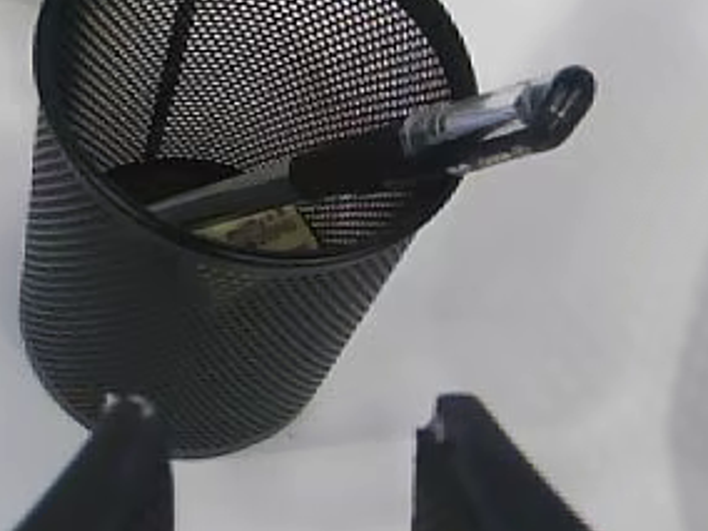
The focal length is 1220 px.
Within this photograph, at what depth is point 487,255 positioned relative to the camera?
34.0 cm

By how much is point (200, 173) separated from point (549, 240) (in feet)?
0.33

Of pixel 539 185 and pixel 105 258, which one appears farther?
pixel 539 185

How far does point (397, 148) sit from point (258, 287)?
3.6 centimetres

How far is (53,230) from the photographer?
23.0 centimetres

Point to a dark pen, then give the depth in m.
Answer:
(372, 153), 0.224 m

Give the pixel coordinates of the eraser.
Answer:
(263, 228)

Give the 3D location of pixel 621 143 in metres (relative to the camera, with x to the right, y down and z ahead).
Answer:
(0.081, -0.037, 0.372)

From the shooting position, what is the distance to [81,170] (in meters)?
0.20

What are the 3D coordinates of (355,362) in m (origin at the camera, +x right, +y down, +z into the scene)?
(0.000, 0.025, 0.314)

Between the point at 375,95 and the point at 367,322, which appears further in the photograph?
the point at 367,322

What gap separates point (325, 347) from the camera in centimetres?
25.7

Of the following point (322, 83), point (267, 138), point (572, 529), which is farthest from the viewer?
point (267, 138)

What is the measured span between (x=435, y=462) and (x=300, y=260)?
4.01 inches

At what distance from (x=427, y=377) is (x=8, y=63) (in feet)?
0.46

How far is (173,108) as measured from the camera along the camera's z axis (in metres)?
0.30

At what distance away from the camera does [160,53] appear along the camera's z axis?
27.3cm

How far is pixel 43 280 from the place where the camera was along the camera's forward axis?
0.25 metres

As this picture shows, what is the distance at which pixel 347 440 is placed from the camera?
0.30 metres
